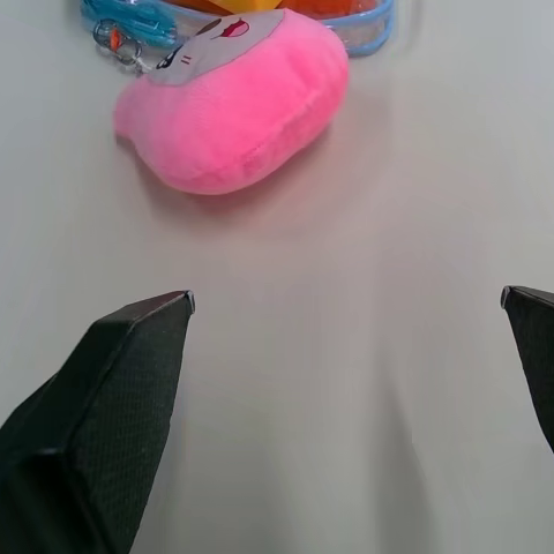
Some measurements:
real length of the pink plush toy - 97mm
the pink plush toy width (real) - 62mm
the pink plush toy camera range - 169mm
